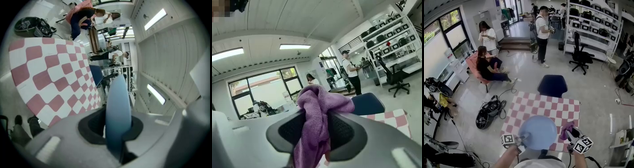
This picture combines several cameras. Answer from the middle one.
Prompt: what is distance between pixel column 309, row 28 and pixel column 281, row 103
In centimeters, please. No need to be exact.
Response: 368 cm

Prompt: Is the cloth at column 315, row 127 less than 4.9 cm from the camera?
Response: No

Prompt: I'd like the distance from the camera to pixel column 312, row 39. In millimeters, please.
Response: 2426 mm

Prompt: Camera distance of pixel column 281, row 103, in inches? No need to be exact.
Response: 130 in

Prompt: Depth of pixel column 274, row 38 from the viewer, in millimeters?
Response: 1784 mm

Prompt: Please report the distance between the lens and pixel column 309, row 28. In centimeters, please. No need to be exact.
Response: 205 cm

